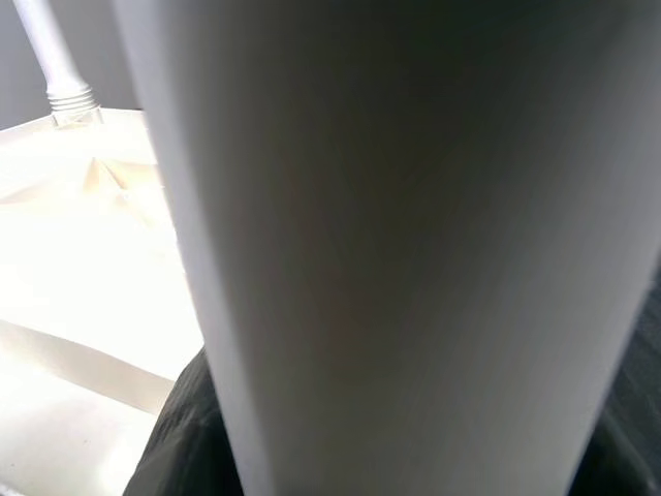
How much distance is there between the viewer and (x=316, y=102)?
4.4cm

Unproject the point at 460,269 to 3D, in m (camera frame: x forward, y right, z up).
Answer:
(0.050, 0.016, -0.003)

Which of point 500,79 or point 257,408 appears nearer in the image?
point 500,79

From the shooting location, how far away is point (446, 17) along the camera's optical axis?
3.9cm

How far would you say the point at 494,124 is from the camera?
0.044m

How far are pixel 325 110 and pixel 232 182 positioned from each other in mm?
15

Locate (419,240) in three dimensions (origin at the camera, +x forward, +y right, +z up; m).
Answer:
(0.048, 0.010, 0.000)

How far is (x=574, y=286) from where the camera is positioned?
54 millimetres

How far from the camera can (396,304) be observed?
0.052 m

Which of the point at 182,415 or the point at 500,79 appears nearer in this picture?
the point at 500,79

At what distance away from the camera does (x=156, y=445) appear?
62 mm

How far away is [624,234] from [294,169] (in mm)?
42

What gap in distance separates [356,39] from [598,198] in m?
0.034

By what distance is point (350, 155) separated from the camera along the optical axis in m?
0.045

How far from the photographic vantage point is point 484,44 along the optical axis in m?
0.041

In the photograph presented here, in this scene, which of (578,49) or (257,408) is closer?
(578,49)

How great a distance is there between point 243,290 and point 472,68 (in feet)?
0.126

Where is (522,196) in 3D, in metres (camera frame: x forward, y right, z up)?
(0.047, 0.022, 0.005)

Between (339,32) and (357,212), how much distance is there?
0.018m

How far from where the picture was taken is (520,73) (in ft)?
0.138

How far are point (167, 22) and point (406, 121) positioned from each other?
2.9cm
